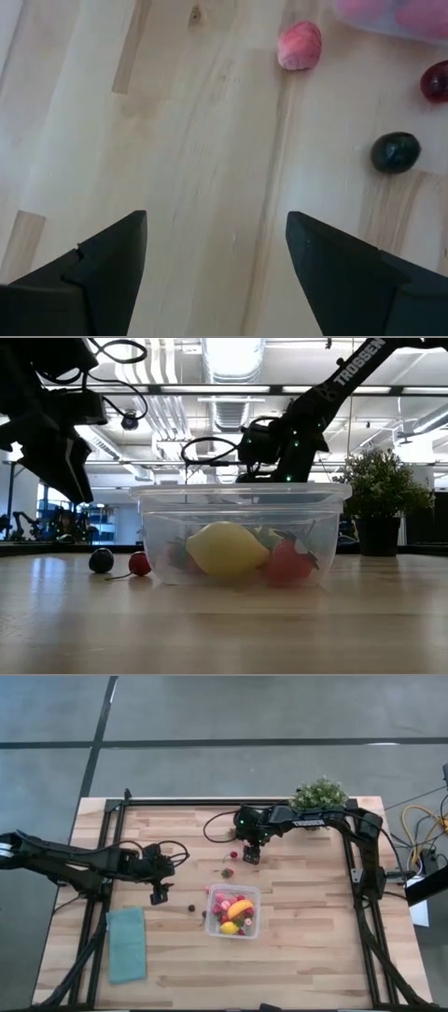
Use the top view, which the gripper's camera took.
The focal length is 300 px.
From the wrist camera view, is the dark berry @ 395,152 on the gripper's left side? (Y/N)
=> N
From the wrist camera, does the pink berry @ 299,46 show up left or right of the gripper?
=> right
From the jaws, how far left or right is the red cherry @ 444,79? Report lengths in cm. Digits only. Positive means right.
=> 13.3
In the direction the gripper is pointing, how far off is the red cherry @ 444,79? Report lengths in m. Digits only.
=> 0.080
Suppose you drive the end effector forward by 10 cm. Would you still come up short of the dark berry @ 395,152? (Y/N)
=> N
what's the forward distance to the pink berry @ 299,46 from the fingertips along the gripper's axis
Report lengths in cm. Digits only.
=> 10.0
